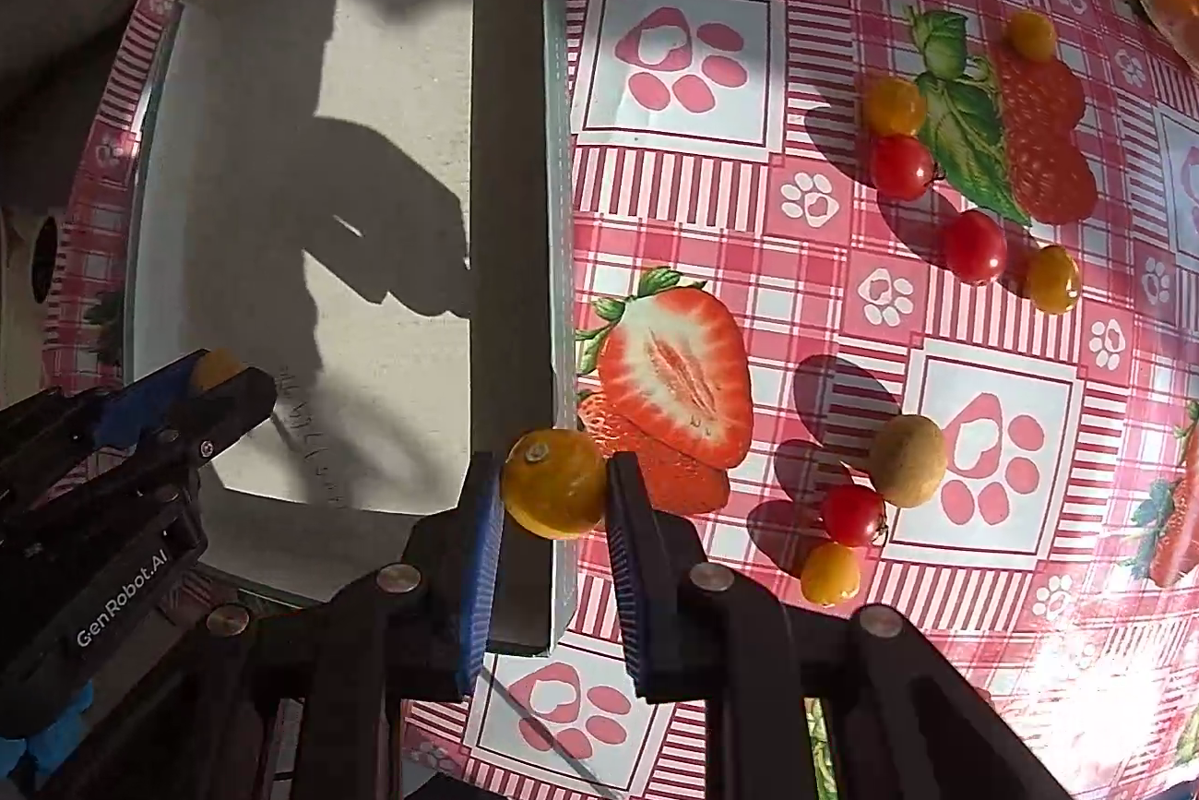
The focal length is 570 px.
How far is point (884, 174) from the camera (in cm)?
15.2
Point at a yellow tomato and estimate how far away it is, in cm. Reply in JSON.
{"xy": [552, 483], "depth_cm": 10.9}
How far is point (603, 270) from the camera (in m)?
0.191
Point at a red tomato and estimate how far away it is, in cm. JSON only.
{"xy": [853, 507], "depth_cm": 14.9}
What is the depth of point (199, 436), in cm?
14.3
